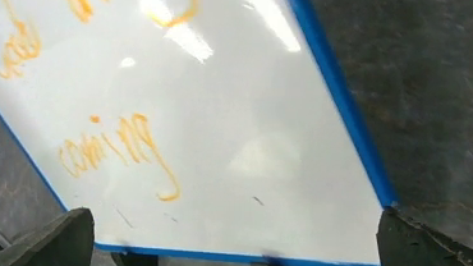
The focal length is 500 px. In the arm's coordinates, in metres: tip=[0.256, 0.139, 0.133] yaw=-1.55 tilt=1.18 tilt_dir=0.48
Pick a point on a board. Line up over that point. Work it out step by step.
Board: pixel (132, 22)
Going straight down, the gripper lands at: (370, 217)
Error right in the picture ~ -0.080 m
Error up in the picture ~ 0.087 m
Picture right, in the arm's axes = (cos(yaw), sin(yaw)) = (cos(-1.55), sin(-1.55)) = (0.021, -1.000)
Picture up, in the arm's axes = (-sin(yaw), cos(yaw)) = (1.000, 0.021)
Move = error right * picture right + error up * picture up = -0.080 * (0.021, -1.000) + 0.087 * (1.000, 0.021) = (0.085, 0.082) m
New position = tip + move = (0.256, 0.139) + (0.085, 0.082) = (0.341, 0.221) m
Distance to move = sqrt(0.085**2 + 0.082**2) = 0.118 m
Already lined up (within 0.02 m)? 0.118 >= 0.02, so no
